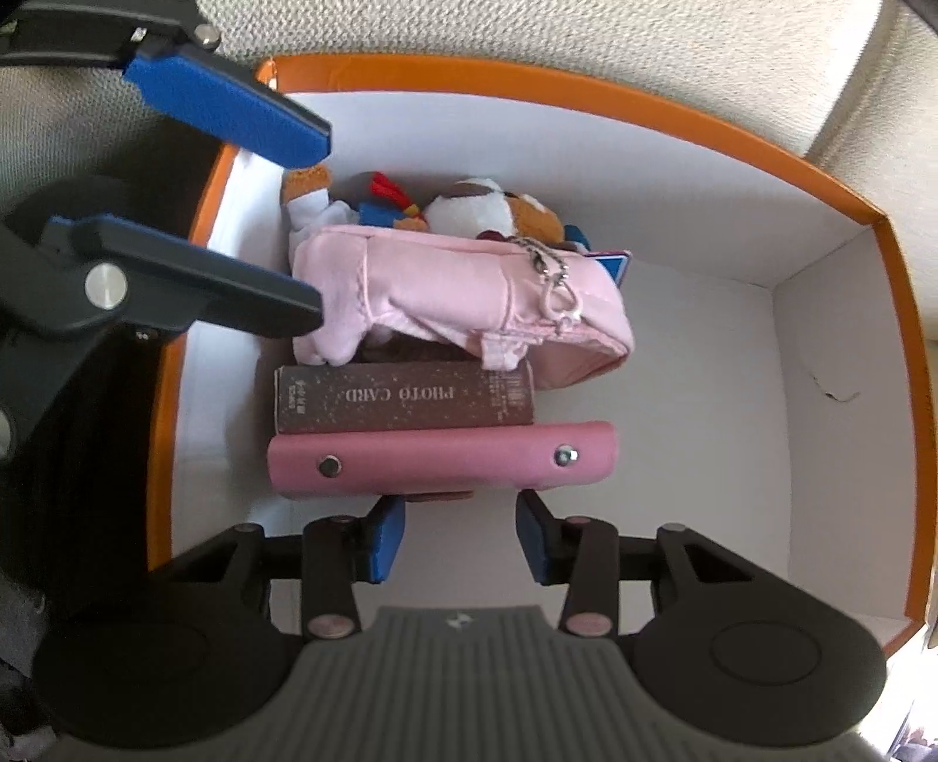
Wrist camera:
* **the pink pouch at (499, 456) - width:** 1.6 cm
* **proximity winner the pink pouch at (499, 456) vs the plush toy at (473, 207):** the pink pouch
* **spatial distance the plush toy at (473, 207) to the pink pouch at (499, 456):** 10.2 cm
